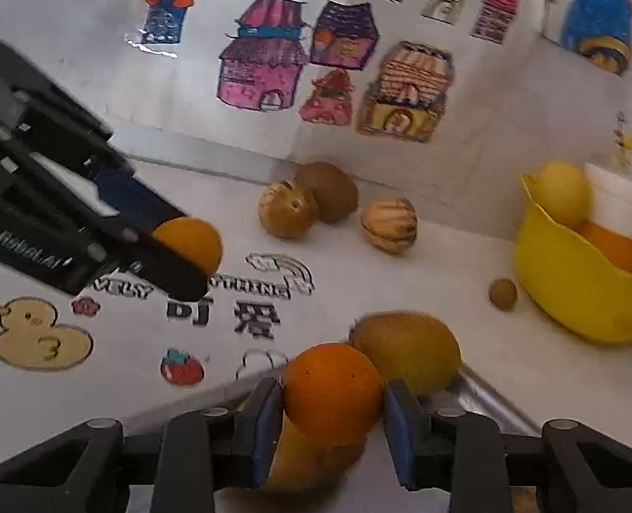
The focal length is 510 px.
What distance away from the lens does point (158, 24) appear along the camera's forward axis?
0.42m

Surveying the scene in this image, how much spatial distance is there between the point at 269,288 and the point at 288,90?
0.636 ft

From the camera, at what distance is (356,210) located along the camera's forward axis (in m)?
0.49

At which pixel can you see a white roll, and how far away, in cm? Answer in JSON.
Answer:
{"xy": [620, 200], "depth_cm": 39.9}

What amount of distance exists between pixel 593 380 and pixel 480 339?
0.380 feet

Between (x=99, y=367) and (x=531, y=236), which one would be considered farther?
(x=531, y=236)

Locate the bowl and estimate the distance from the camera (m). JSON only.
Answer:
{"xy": [582, 290], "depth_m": 0.405}

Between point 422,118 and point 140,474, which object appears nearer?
point 140,474

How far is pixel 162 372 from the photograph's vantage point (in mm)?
291

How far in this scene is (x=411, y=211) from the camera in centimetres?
46.0

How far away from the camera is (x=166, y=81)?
445mm

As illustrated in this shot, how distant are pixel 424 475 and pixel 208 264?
152 millimetres

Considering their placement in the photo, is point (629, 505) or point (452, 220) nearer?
point (629, 505)

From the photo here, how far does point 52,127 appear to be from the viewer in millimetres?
201

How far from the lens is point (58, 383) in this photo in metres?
0.26

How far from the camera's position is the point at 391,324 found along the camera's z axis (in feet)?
1.04

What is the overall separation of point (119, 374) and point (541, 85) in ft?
1.54

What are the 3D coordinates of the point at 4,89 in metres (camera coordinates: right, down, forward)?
(-0.127, -0.069, 0.175)

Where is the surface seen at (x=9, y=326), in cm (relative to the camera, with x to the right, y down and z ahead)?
(-19.1, 4.2, 27.8)
